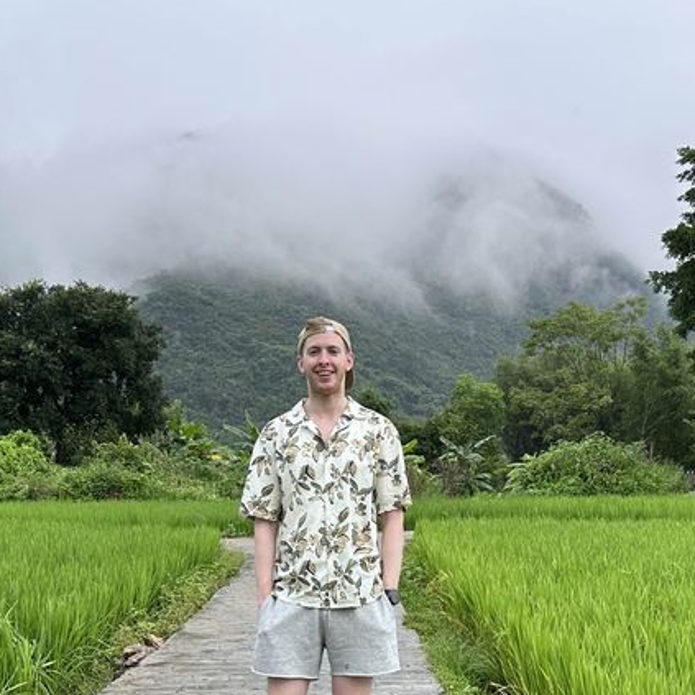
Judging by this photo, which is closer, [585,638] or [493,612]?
[585,638]

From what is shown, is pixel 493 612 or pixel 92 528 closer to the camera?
pixel 493 612

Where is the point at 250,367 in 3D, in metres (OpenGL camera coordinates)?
(-7.96, -1.65, -74.85)

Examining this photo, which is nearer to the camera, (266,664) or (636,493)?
(266,664)

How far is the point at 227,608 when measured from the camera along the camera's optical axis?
23.9 ft

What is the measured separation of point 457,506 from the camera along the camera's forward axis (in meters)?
14.7

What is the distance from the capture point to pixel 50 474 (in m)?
21.5

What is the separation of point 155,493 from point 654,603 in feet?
56.6

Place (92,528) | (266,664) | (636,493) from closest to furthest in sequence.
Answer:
(266,664) → (92,528) → (636,493)

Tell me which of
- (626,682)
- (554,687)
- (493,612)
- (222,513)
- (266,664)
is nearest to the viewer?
(266,664)

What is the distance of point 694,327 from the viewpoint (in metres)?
26.6

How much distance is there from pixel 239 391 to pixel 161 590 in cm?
6282

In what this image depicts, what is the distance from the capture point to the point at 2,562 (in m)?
6.68

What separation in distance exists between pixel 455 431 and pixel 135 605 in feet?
148

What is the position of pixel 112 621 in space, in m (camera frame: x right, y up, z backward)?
(-1.44, -1.69, -5.48)

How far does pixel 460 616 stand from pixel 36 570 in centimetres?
290

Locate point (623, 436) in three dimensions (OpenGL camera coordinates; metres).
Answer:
(13.74, -4.47, -46.14)

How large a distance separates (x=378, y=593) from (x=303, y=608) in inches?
8.3

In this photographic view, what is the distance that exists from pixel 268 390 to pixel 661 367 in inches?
1292

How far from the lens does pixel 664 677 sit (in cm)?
290

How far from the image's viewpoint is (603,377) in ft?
156

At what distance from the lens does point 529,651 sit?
149 inches

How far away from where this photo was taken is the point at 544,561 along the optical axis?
22.3 feet
